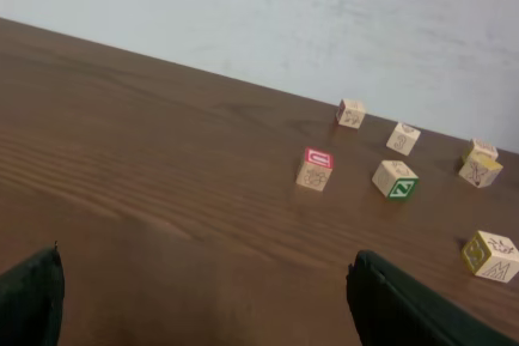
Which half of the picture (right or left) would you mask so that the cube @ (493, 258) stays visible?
Left
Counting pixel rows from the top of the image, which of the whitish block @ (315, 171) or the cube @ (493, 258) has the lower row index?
The whitish block
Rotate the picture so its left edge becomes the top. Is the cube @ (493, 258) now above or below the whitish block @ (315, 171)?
Below
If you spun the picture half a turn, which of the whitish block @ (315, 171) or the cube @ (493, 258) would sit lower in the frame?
The whitish block
